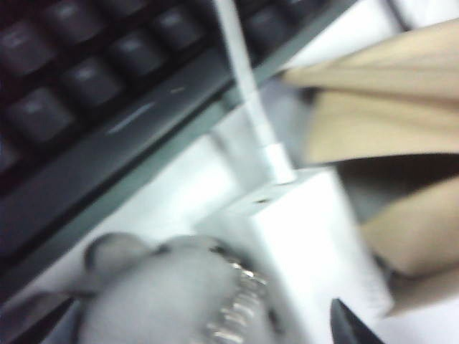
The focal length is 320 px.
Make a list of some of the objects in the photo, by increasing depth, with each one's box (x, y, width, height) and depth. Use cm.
black keyboard: [0, 0, 333, 280], 10.5 cm
brown paper bag: [283, 20, 176, 283], 11.7 cm
white power adapter: [197, 168, 195, 176], 12.4 cm
white cable: [214, 0, 82, 184], 13.4 cm

